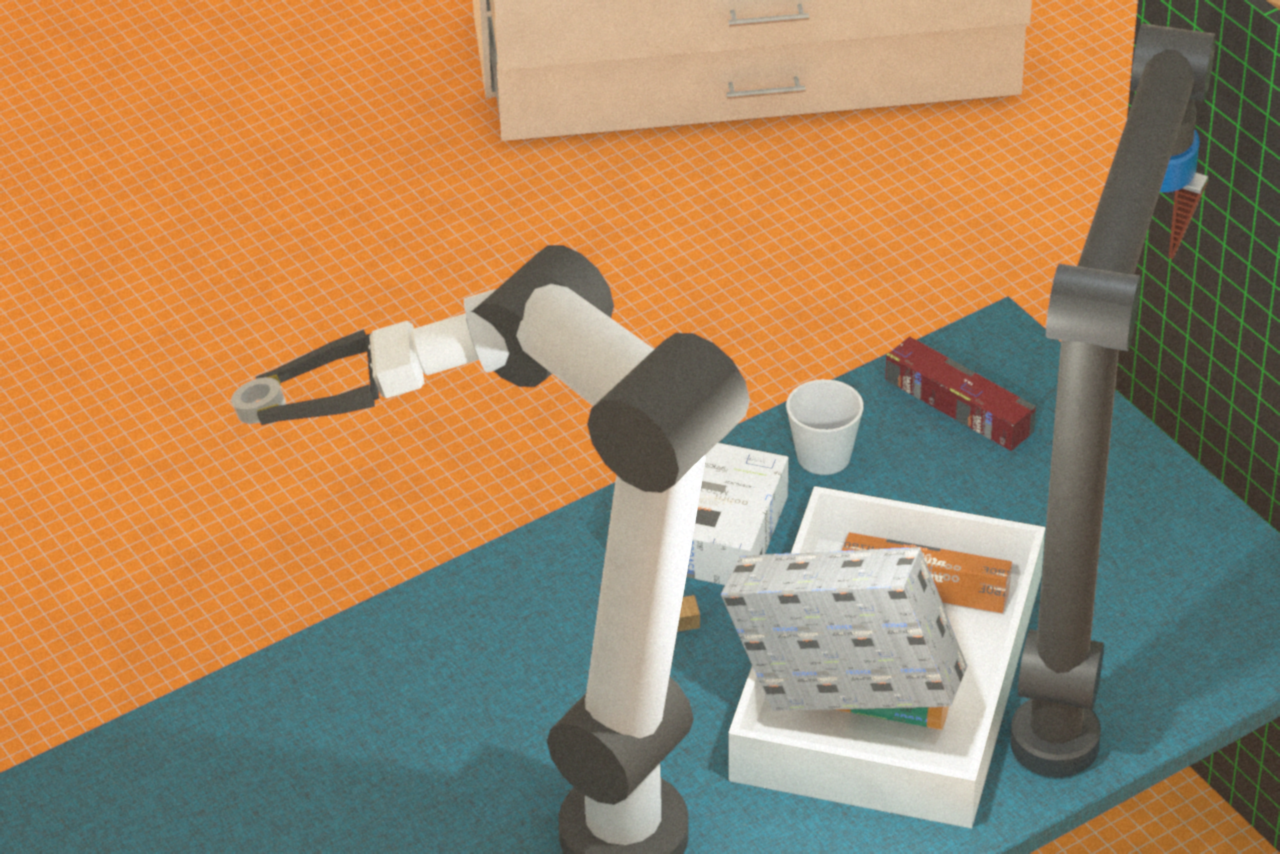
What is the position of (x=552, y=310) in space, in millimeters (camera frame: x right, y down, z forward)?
(-86, -115, 3576)

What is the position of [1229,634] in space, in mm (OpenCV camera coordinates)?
(644, 227, 3972)

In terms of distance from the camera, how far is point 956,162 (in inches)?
227.29

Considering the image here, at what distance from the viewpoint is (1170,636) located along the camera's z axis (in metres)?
3.97

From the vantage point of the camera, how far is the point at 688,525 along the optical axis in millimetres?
3394

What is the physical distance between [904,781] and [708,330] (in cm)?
181.7

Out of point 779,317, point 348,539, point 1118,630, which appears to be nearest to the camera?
point 1118,630

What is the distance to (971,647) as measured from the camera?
396.1 centimetres

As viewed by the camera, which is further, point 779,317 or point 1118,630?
point 779,317

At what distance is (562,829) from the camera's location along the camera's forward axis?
3743 millimetres

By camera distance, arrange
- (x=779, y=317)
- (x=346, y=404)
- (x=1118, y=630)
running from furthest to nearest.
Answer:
(x=779, y=317) → (x=1118, y=630) → (x=346, y=404)

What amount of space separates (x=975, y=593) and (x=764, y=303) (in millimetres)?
1604

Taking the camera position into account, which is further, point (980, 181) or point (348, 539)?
point (980, 181)

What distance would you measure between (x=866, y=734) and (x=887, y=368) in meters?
0.56

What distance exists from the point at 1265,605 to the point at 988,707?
39.5 cm

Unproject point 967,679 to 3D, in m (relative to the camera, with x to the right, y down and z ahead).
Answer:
(0.354, 0.273, 3.927)

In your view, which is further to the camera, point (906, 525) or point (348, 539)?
point (348, 539)

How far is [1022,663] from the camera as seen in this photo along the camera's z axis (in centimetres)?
374.9

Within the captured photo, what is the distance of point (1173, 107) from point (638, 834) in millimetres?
923

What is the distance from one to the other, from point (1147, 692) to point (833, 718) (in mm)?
341

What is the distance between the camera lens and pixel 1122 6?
19.900 feet

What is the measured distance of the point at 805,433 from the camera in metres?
4.12

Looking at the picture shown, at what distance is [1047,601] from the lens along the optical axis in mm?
3688
